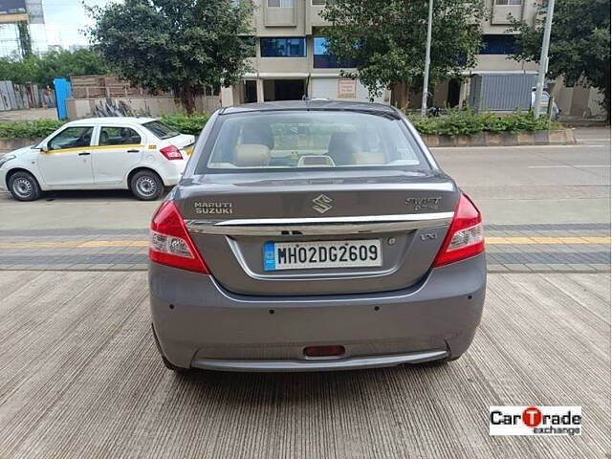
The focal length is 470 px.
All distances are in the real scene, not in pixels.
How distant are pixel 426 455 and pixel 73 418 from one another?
1.87 m

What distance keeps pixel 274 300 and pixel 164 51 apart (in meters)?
20.4

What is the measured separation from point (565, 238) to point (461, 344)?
3968 millimetres

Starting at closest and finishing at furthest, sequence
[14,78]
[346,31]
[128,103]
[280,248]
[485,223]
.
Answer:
[280,248]
[485,223]
[346,31]
[128,103]
[14,78]

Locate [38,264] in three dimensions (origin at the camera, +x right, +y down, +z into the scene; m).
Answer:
(-2.85, 0.37, 4.98)

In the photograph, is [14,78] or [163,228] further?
[14,78]

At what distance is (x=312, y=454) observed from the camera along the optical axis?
2260 mm

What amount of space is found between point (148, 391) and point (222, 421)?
542mm

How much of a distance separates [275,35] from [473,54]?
15503mm

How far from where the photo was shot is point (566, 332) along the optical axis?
133 inches

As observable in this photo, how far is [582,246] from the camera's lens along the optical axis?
17.3ft

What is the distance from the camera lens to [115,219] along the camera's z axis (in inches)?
280

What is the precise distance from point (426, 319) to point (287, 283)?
26.8 inches

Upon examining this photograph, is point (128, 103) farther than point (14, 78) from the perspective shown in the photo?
No

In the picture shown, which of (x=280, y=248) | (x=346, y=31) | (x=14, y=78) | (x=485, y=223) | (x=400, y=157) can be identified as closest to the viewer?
(x=280, y=248)

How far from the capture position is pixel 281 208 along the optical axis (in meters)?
2.14

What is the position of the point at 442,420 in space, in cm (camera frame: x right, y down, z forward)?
(73, 102, 249)

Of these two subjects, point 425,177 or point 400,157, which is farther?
point 400,157

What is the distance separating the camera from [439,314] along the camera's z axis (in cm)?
223

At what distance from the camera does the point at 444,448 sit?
90.0 inches

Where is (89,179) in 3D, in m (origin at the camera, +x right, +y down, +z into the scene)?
(-3.96, -0.92, 8.54)

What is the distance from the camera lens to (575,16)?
71.4 ft

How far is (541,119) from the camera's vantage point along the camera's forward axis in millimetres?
16281
